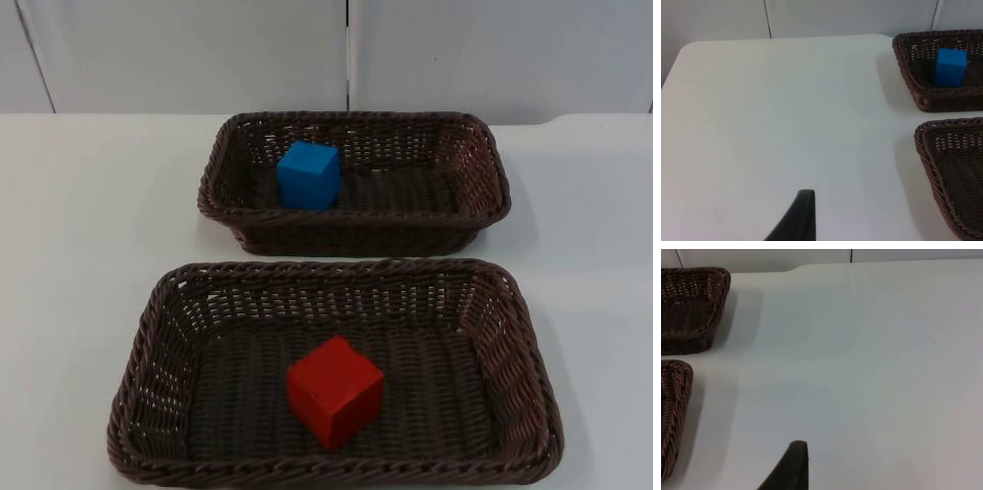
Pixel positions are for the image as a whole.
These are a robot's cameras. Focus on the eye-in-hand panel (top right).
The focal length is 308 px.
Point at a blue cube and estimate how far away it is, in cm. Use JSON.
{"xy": [951, 66], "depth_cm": 56.3}
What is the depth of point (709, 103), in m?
0.60
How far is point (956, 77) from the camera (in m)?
0.58
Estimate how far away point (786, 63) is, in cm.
69.1
